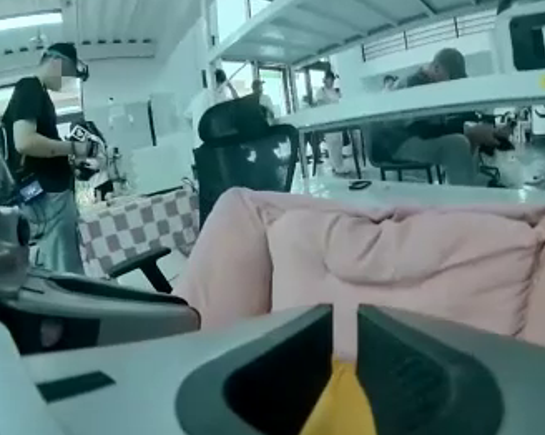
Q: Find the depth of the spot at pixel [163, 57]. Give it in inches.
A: The spot at pixel [163, 57] sits about 142.7 in away.
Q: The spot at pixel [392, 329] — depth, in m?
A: It's about 0.077 m away.
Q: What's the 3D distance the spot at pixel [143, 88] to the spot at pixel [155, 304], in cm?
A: Roughly 442.6 cm.
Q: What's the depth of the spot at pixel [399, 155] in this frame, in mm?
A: Its depth is about 1337 mm.
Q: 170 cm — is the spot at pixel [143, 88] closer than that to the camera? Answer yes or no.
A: no
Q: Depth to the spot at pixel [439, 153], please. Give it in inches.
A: About 42.5 in.
